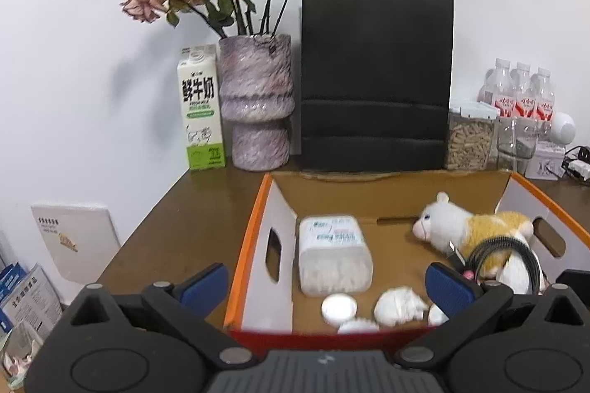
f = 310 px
Q1. Determine the physical width of the white container at (335,262).
A) 10.4cm B) 6.4cm C) 4.0cm D) 16.8cm
A1. B)

Q2. Estimate depth: the white container at (335,262).
A) 27.0cm B) 48.7cm
A2. A)

Q3. camera to the plush toy distance pls
A) 16.5cm B) 31.4cm
A3. B)

Q4. Is the white bottle cap at (338,307) or is the box at (197,66) the farther one from the camera?
A) the box B) the white bottle cap
A4. A)

